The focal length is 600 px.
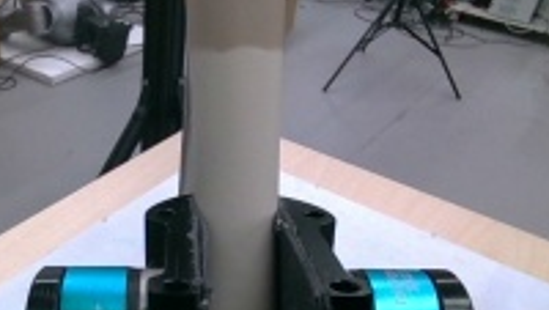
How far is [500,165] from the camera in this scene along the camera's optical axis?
223.3 cm

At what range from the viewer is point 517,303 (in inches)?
21.39

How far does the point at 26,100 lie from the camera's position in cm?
211.3

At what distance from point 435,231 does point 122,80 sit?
1.919 meters

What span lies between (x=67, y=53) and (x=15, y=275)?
7.023ft

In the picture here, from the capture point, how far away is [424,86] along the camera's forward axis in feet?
9.110

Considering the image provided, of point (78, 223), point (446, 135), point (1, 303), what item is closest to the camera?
point (1, 303)

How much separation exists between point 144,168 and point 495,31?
3344mm

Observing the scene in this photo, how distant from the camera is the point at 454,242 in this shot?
60.7 centimetres

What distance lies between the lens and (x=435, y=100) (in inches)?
105.16

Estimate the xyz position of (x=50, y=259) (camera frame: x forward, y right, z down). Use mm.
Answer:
(489, -194, 89)

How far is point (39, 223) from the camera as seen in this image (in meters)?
0.534

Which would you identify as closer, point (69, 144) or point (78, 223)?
point (78, 223)

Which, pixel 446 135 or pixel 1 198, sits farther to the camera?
pixel 446 135

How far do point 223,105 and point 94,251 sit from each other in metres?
0.458

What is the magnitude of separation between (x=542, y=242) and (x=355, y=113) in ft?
5.916

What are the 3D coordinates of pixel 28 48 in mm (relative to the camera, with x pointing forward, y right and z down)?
(2433, -1034, -455)

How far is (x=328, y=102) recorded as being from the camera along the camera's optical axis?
8.186 ft

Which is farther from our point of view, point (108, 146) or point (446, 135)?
point (446, 135)

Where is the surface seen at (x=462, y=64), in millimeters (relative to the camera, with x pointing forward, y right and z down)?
(3090, 875, -421)

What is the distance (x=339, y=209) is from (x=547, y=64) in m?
2.941

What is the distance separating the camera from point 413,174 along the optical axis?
82.45 inches

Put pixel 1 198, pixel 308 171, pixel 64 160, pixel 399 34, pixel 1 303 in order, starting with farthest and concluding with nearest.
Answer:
pixel 399 34 → pixel 64 160 → pixel 1 198 → pixel 308 171 → pixel 1 303
